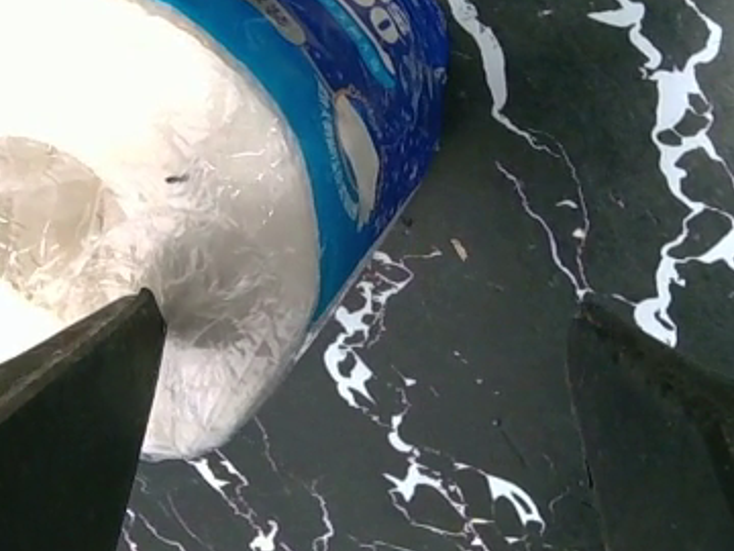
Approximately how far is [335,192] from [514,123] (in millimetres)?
102

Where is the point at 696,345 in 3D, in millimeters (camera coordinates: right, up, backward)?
(99, -21, -242)

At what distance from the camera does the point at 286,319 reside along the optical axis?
0.14 metres

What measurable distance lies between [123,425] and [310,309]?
0.120ft

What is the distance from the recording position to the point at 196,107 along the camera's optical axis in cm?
12.8

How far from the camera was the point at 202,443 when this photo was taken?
16.3cm

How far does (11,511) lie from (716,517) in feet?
0.26

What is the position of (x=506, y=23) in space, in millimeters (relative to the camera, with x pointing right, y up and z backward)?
(38, 68, -213)

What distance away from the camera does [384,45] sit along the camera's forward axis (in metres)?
0.17

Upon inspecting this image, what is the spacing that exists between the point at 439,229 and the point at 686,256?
2.86 inches

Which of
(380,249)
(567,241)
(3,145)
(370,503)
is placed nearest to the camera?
(3,145)

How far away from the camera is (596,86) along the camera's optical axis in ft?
0.70

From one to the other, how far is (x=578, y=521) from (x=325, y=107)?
0.20m

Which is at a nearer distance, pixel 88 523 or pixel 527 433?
pixel 88 523

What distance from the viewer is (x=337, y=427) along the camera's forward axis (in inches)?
11.96

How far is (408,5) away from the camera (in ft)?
0.65

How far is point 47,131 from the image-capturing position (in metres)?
0.14

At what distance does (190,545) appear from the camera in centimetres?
36.7

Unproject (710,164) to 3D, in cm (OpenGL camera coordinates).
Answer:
(9.3, 3.0, -21.4)

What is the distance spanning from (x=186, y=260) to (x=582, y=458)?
18.2 centimetres

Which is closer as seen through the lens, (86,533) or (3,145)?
(86,533)

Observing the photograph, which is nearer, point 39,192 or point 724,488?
point 724,488

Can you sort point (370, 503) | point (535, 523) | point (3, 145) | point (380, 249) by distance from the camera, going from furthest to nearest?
point (370, 503), point (535, 523), point (380, 249), point (3, 145)
